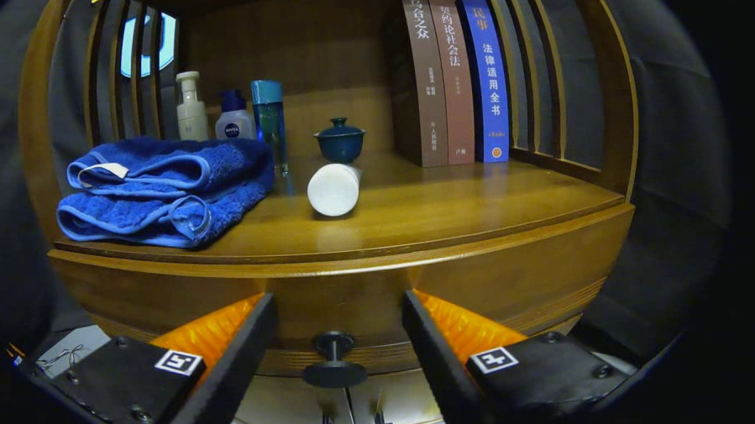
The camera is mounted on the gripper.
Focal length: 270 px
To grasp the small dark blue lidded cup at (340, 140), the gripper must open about 2.4 inches.
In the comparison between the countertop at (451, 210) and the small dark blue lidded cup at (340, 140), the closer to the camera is the countertop.
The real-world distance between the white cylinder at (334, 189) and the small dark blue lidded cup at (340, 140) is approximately 7.3 inches.
